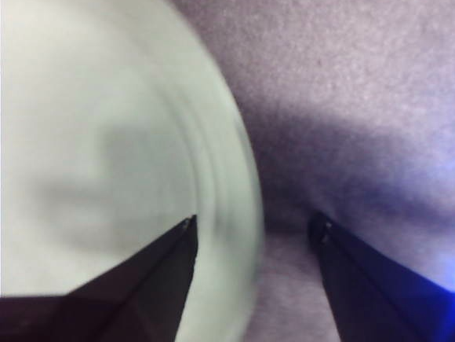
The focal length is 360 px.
Query: my fingertips and the plate near (102, 137), less than 4 cm apart? Yes or no?
Result: no
